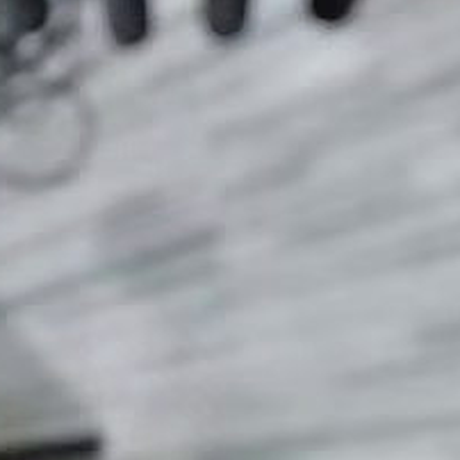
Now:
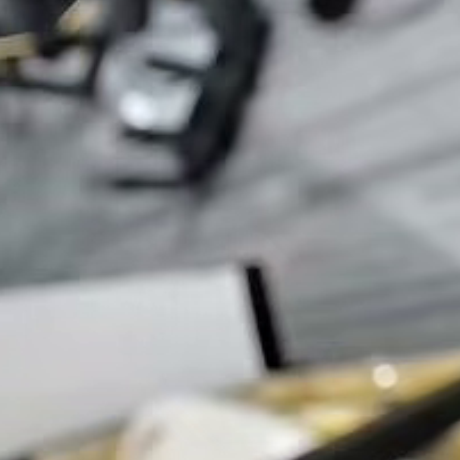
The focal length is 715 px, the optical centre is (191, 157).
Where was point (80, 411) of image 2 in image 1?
out of view
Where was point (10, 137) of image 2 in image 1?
out of view
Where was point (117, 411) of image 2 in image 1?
out of view
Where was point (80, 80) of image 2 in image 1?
out of view
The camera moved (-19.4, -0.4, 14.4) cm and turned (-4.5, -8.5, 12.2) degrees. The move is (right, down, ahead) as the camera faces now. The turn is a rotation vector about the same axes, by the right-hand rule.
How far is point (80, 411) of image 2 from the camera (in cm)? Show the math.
Match in image 1: out of view, so can't triangulate
Depth ~ 65.2 cm
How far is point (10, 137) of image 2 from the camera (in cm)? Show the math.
Match in image 1: out of view, so can't triangulate
Depth ~ 131.8 cm
